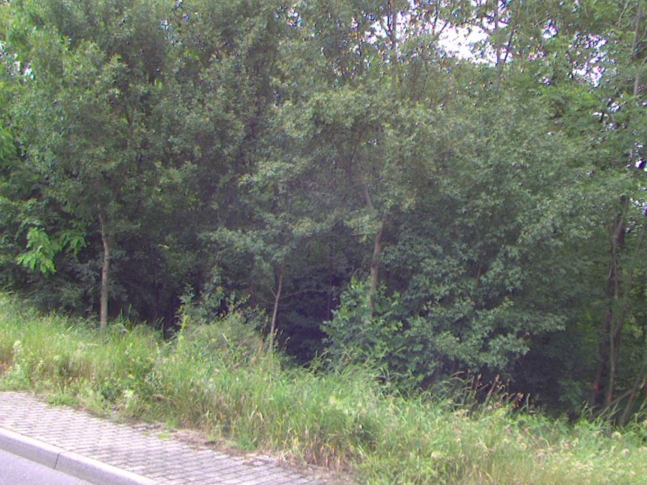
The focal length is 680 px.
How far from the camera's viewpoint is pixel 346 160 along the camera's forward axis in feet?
36.8

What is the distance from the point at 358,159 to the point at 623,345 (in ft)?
25.5

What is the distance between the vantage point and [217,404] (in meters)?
6.38

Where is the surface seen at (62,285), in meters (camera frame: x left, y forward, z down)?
(5.66, 14.63, 0.91)

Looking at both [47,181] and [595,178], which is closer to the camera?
[595,178]

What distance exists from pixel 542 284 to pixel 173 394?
6.65 m

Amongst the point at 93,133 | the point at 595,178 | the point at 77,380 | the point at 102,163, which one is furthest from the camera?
the point at 93,133

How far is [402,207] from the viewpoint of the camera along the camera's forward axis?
35.6 feet

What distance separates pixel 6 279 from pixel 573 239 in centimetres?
1256

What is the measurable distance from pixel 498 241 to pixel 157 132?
7.35m

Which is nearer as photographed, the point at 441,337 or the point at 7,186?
the point at 441,337

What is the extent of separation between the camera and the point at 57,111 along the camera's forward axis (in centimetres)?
1282

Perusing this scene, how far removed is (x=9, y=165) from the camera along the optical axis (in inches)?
603

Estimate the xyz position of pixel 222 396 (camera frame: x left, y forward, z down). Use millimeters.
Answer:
(972, 6434, 1433)

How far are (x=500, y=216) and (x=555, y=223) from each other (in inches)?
31.7

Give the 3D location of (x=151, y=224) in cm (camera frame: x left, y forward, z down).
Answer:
(360, 1422, -33)

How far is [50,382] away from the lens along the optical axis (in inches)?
298

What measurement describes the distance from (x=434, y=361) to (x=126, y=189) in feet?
30.7

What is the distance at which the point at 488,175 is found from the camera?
32.7ft

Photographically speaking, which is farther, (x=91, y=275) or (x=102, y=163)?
(x=91, y=275)

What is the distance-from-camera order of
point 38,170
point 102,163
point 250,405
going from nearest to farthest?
point 250,405
point 102,163
point 38,170

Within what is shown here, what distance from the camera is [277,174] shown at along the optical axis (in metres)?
11.4

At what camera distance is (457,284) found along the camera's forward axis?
10.2 meters
